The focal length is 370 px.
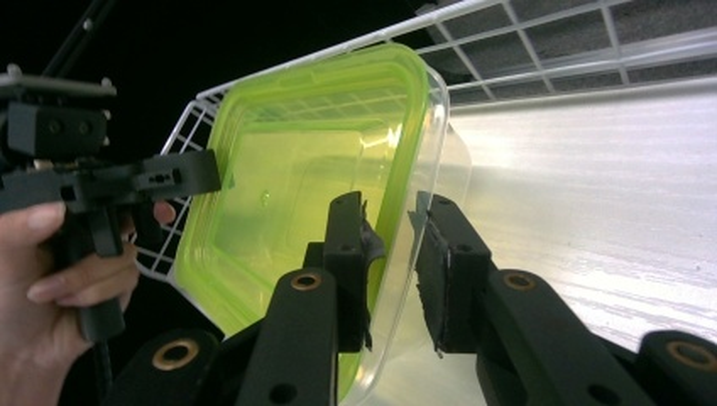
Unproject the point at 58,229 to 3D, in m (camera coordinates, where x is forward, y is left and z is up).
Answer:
(0.192, 0.158, -0.014)

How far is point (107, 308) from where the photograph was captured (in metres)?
0.230

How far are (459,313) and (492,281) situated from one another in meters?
0.011

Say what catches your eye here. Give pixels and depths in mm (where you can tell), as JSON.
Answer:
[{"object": "basket wire", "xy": [541, 32]}, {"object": "box", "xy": [296, 170], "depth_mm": 186}]

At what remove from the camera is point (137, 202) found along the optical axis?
0.198 meters

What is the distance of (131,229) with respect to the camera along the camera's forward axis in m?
0.231

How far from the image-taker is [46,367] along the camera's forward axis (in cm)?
22.8

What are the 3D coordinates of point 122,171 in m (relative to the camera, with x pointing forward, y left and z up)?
(0.196, 0.126, 0.017)

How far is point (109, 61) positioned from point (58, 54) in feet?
0.340

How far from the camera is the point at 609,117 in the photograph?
14.8 centimetres

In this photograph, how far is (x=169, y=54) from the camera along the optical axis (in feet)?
3.466

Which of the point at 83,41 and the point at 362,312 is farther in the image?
the point at 83,41

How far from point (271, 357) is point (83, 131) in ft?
0.824

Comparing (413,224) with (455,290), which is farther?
(413,224)

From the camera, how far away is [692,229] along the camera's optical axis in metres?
0.125

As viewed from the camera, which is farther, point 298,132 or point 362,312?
point 298,132

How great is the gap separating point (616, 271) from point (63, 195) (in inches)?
10.09

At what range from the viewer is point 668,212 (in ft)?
0.424
